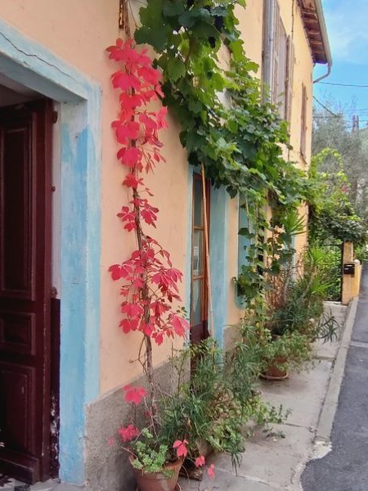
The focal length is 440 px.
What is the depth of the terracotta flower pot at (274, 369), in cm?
533.6
